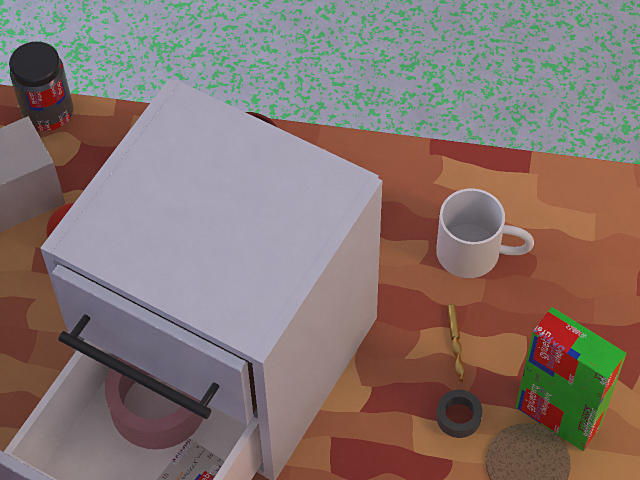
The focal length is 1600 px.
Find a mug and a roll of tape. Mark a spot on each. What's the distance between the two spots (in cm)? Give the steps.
Mug: pixel (475, 233), depth ≈ 187.2 cm
Roll of tape: pixel (463, 400), depth ≈ 175.7 cm
Offset in the image plane ≈ 18.5 cm
Depth offset = 187.2 - 175.7 = 11.5 cm
Straight-line distance = √(offset in the image plane² + depth offset²) = √(18.5² + 11.5²) = 21.8 cm
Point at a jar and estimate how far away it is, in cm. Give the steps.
Pixel: (41, 85)
Edges: (15, 93), (66, 78)
Size in pixels = √((66 - 15)² + (93 - 78)²) = 53 px
Physical size ≈ 6.2 cm
Distance from the camera = focal length × physical size / size in pixels = 1600 × 6.2 / 53 = 187.2 cm
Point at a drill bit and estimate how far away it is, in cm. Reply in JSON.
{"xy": [455, 339], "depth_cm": 179.7}
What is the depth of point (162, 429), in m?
1.688
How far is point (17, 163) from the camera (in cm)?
182.5
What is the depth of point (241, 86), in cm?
307.0
